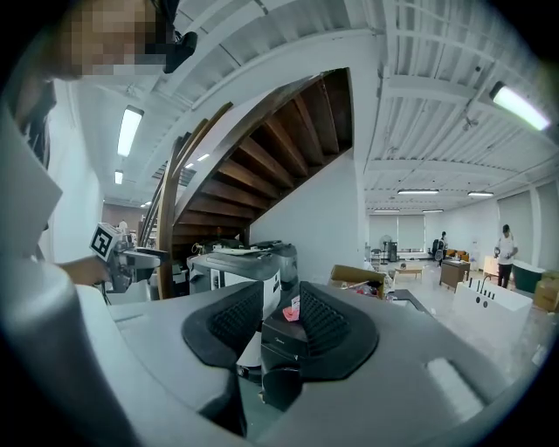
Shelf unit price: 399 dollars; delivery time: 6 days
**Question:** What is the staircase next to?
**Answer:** The staircase is next to a white wall.

**Question:** Please estimate how far pixel (301, 213) lies from the machine @ (281, 337).
**Answer:** approximately 1.63 meters

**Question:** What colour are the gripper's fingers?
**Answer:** The gripper's fingers are black.

**Question:** checking depth order, the machine @ (281, 337) or pixel (377, 243) nearer the camera?
**Answer:** the machine @ (281, 337)

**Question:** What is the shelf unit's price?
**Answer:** 399 dollars

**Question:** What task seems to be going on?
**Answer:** Unclear; perhaps moving a gripper around a workshop

